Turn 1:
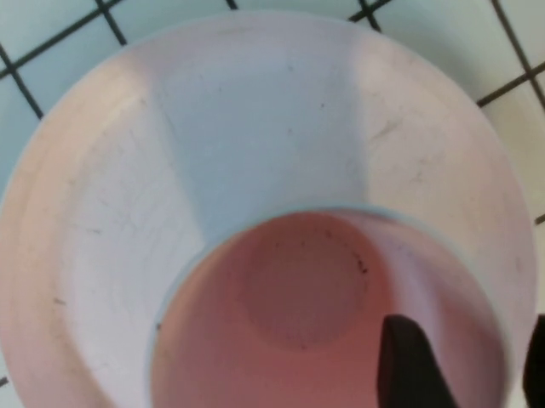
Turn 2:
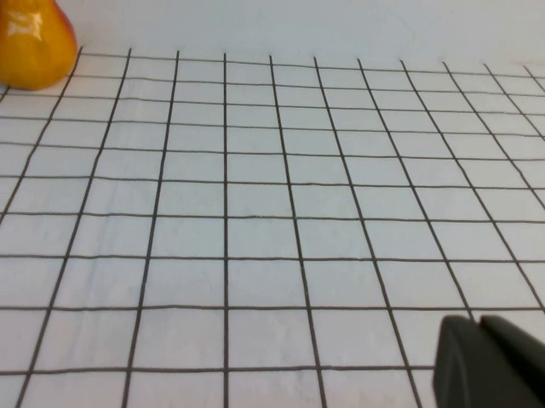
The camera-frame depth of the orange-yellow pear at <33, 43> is 44 centimeters.
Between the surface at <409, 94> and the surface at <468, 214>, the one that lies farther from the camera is the surface at <409, 94>.
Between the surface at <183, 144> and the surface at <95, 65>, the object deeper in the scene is the surface at <95, 65>.
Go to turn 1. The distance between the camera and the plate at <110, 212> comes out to 21 centimeters.
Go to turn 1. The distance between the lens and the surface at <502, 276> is 21 centimeters.
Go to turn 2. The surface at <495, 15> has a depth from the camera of 57 centimeters.
